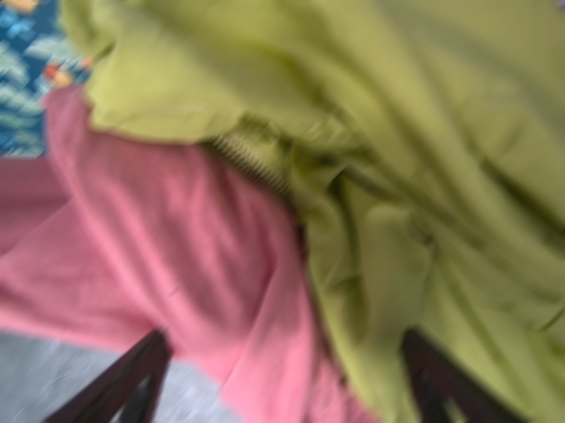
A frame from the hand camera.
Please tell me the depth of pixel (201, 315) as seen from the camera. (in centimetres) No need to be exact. 12
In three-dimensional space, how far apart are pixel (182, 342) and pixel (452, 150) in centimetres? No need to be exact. 16
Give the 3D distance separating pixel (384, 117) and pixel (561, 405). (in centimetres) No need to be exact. 15
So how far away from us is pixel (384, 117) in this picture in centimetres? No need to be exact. 12
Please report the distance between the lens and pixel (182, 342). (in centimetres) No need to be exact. 12
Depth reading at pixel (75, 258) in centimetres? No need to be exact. 13
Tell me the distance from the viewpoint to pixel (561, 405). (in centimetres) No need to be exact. 11
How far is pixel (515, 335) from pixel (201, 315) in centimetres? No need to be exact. 16
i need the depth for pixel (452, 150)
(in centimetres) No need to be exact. 11
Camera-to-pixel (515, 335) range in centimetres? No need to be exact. 12
